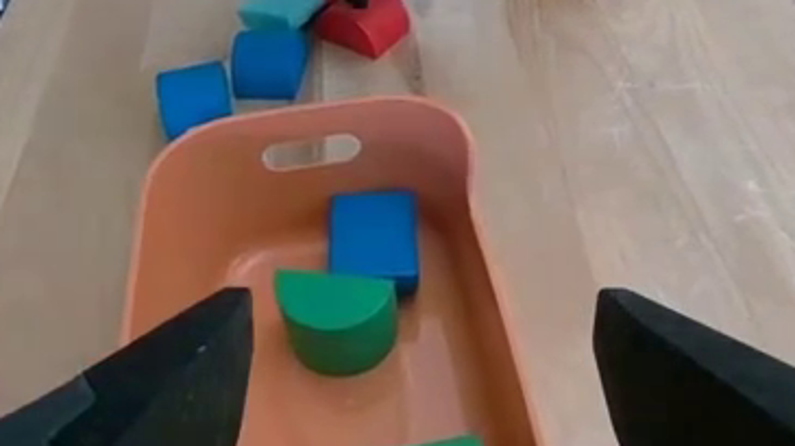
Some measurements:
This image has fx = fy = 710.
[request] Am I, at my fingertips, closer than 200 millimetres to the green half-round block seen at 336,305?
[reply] Yes
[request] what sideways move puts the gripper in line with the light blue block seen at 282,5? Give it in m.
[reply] 0.049 metres left, approximately.
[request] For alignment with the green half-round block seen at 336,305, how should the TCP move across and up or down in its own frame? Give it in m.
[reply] Go 0.018 metres left and 0.056 metres down.
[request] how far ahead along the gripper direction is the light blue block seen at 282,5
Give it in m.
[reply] 0.259 metres.
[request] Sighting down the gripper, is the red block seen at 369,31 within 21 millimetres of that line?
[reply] Yes
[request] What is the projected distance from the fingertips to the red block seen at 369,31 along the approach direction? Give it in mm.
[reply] 242 millimetres forward.
